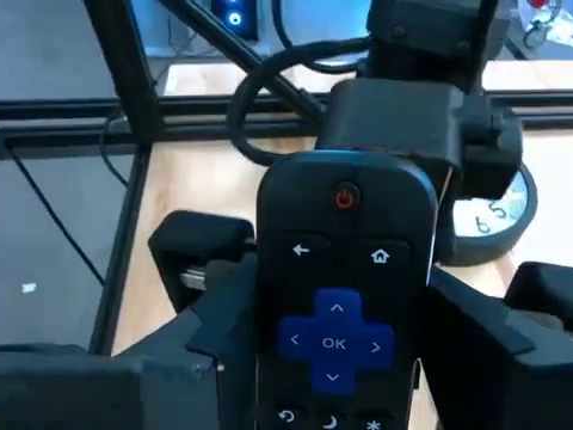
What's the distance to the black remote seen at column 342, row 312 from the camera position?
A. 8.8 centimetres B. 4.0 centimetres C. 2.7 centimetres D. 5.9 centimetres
A.
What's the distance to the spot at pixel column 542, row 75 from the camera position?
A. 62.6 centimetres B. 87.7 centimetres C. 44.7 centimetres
A.
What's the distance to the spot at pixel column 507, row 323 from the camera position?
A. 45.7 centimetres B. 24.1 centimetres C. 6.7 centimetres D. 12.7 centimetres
C.
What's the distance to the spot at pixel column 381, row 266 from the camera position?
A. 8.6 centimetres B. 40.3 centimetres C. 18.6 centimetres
A.
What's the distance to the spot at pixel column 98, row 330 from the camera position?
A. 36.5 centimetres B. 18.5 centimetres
A.
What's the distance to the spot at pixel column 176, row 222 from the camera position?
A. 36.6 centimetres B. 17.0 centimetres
B.
